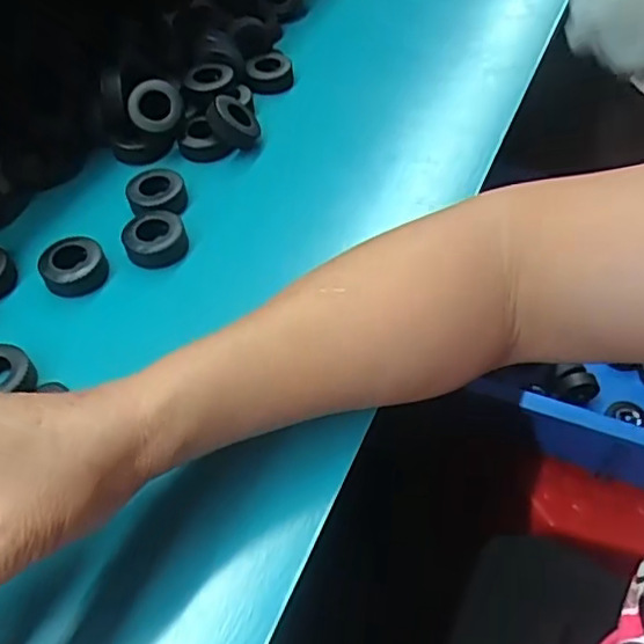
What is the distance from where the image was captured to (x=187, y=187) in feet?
1.545

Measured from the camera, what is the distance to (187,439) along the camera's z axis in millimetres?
265

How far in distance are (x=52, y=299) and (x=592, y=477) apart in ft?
1.541

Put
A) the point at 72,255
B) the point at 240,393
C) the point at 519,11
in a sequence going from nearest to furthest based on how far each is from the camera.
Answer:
the point at 240,393 < the point at 72,255 < the point at 519,11

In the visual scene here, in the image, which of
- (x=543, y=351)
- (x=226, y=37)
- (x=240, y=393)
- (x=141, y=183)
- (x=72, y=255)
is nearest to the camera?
(x=240, y=393)

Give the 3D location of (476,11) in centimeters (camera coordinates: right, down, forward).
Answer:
(15.0, -30.1, 64.7)

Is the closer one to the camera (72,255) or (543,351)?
(543,351)

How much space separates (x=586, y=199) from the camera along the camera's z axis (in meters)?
0.296

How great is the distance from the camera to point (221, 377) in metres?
0.273

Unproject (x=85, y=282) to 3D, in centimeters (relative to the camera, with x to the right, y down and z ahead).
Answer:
(-14.3, -2.4, 40.3)

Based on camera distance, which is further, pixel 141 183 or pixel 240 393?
pixel 141 183

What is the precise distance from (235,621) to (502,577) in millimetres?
248

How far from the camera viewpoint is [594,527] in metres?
0.579

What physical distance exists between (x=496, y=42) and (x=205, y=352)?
581 millimetres

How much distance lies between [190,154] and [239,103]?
0.185 ft

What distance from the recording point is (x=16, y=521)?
0.223m

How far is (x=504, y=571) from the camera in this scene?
0.466 m

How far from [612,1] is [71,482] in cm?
49.7

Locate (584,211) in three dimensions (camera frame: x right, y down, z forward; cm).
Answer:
(11.5, -4.8, 29.2)

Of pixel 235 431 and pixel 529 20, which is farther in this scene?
pixel 529 20

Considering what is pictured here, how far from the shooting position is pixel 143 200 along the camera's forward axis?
0.445 m

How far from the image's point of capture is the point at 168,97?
48.6 cm

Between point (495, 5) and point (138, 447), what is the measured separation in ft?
1.931
